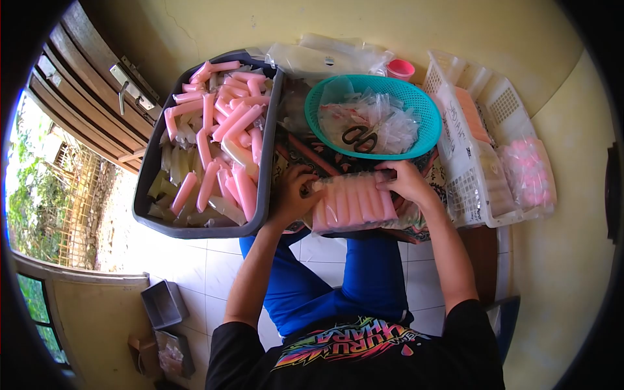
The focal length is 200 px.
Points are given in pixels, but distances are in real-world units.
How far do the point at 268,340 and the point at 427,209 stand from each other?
1180mm

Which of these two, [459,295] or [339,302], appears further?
[339,302]

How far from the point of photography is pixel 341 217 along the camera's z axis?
1.379 ft

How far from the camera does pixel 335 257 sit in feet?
3.541

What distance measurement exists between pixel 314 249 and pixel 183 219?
0.813 metres

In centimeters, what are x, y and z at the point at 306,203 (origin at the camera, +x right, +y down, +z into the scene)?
(-1.8, 2.2, 41.2)

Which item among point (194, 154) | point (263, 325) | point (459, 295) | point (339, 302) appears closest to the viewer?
point (459, 295)

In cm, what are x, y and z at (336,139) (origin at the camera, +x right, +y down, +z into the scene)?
(5.3, -13.3, 49.2)

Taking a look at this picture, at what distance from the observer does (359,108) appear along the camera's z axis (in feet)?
1.520

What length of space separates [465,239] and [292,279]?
2.449 feet

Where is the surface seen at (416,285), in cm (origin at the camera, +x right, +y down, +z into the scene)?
(60.9, 56.0, 100.6)

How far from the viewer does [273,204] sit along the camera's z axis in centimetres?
41.6

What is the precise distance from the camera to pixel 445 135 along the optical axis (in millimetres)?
408

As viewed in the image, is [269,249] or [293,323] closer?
[269,249]

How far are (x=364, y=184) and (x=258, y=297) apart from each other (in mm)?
338

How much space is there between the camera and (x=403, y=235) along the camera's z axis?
0.493 metres

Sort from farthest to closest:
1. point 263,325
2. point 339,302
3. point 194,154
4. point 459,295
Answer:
point 263,325 → point 339,302 → point 194,154 → point 459,295

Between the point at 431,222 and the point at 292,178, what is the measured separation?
304 millimetres

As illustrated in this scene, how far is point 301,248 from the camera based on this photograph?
110.2 cm

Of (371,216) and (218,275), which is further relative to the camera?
(218,275)

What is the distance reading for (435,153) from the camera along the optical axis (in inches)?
18.37

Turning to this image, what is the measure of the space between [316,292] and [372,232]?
0.827 ft

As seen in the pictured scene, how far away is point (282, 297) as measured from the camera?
1.726 ft
